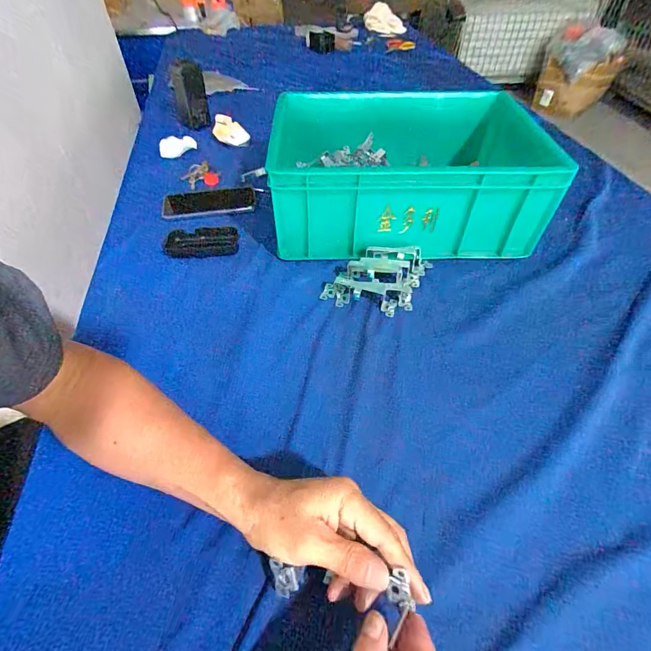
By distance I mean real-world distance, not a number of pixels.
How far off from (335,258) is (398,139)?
0.307 meters

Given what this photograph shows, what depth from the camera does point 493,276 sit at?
1.863ft

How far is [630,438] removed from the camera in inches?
15.83

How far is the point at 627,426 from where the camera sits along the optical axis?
1.348 ft

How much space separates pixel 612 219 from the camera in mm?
663

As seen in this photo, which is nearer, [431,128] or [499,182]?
[499,182]

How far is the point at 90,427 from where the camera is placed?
34.2cm

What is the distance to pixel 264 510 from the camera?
11.02 inches

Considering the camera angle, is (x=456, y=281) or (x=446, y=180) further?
(x=456, y=281)

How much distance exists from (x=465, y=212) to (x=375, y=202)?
129mm

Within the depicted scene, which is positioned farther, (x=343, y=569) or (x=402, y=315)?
(x=402, y=315)

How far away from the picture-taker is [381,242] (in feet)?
1.883

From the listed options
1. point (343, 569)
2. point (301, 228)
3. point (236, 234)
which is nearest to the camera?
point (343, 569)

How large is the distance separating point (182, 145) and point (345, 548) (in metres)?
0.824

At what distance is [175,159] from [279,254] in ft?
1.320

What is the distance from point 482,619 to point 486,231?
46.9 cm

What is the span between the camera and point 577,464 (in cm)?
38.8

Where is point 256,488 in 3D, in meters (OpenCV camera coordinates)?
(-0.055, 0.130, 0.298)

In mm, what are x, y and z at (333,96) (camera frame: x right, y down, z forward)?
(14, -410, 679)

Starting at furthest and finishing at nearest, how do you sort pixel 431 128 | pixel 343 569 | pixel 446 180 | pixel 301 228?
pixel 431 128 > pixel 301 228 > pixel 446 180 > pixel 343 569

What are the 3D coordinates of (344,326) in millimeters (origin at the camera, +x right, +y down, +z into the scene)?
(26, 2, 531)

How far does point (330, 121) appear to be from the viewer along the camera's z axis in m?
0.715

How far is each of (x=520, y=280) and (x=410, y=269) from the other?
163mm
